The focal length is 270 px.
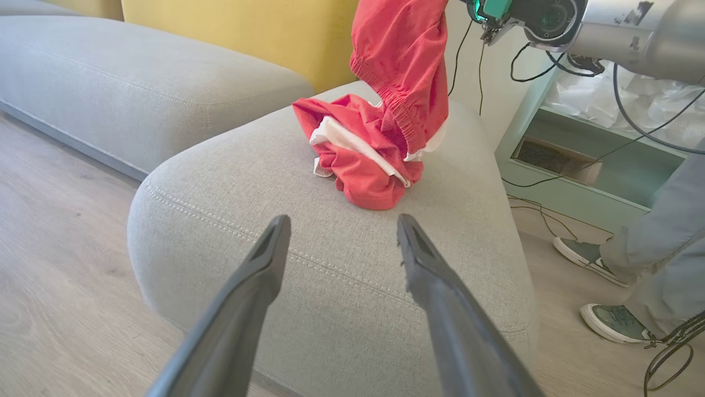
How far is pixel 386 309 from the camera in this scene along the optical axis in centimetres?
27.0

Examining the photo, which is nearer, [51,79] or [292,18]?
[51,79]

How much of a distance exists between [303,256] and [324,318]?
0.222 feet

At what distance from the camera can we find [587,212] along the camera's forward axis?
1.233 meters

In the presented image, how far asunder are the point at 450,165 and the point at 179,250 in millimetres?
434

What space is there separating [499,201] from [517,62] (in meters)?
1.077

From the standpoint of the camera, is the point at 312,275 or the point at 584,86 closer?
the point at 312,275

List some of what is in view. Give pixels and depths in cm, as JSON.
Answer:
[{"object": "pale green cabinet", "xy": [578, 166], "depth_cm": 120.7}, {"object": "seat", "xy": [264, 176], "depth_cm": 35.8}]

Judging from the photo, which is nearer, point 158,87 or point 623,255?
point 158,87

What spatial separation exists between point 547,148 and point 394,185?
124.1cm

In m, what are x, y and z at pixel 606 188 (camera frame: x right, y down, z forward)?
(1.184, -0.009, 1.202)

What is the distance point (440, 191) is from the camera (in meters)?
0.400

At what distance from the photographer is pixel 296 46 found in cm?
98.4

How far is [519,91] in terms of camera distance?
1.230 meters

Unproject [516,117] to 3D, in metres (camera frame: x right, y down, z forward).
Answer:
(0.786, -0.349, 1.264)

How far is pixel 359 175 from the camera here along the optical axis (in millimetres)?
325

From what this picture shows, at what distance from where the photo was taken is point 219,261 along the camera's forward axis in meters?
0.306

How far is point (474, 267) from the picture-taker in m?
0.299
